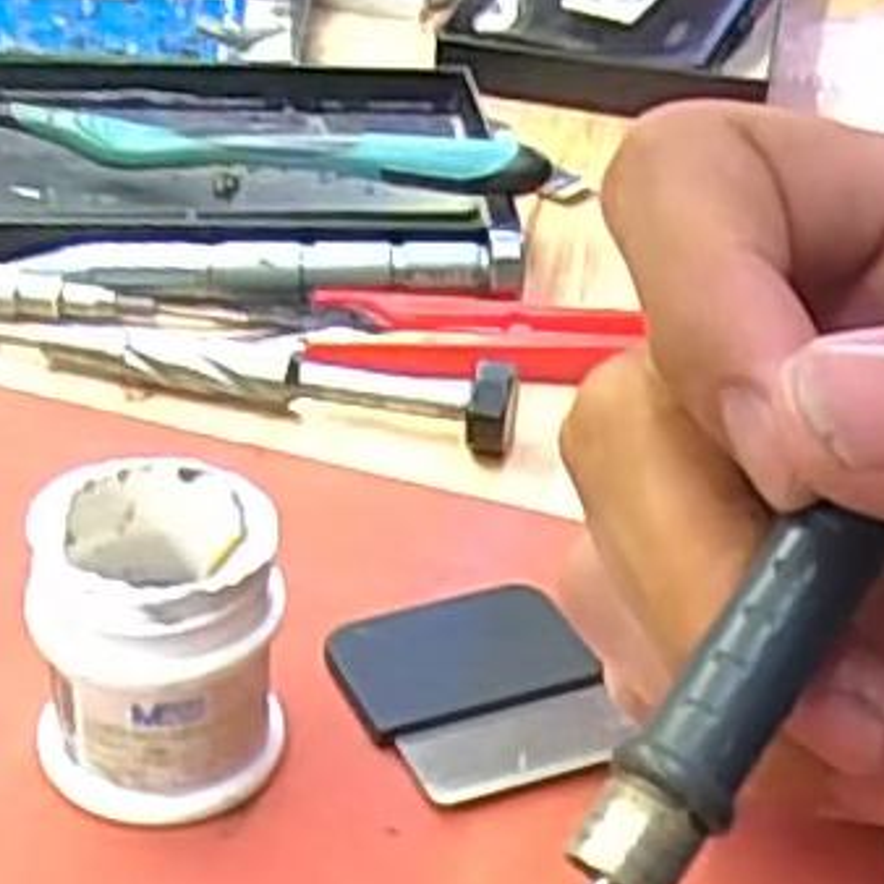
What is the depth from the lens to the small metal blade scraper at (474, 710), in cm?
25.3
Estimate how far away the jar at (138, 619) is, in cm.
22.7
